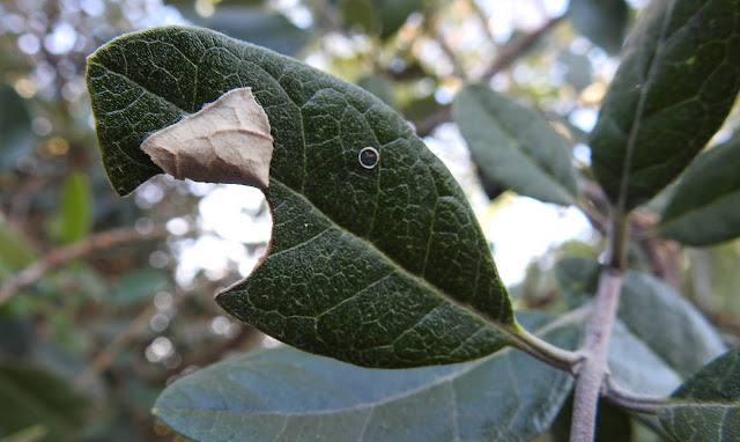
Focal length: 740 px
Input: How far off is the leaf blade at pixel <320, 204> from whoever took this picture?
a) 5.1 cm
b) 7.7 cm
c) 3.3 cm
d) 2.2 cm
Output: b
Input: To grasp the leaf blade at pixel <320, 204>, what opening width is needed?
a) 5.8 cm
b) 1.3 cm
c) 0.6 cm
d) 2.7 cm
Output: d
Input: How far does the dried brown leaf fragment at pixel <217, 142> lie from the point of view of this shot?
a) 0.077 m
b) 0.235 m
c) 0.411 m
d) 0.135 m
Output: a
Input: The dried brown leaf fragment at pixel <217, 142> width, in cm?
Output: 0.8 cm
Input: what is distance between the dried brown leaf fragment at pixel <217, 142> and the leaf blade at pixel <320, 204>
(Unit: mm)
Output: 12 mm
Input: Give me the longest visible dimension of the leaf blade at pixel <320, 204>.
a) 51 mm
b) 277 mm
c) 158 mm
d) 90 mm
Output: a
